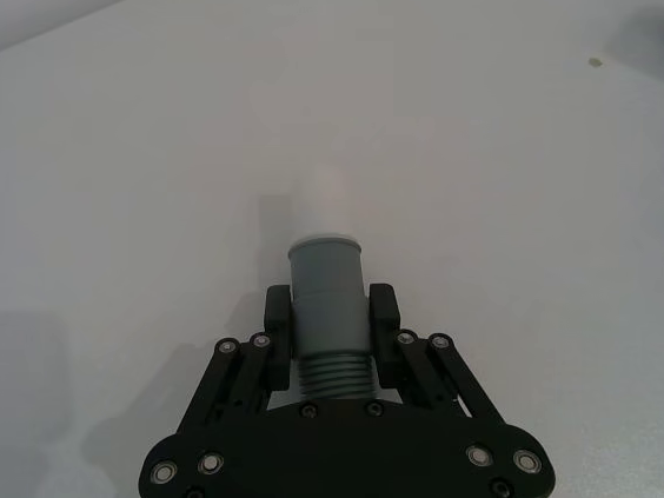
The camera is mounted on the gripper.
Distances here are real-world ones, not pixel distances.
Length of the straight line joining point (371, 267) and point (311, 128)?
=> about 80 mm
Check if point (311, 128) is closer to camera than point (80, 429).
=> no
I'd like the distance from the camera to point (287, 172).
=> about 215 mm
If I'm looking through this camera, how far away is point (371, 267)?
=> about 186 mm
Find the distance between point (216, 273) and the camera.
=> about 194 mm
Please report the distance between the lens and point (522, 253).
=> about 188 mm
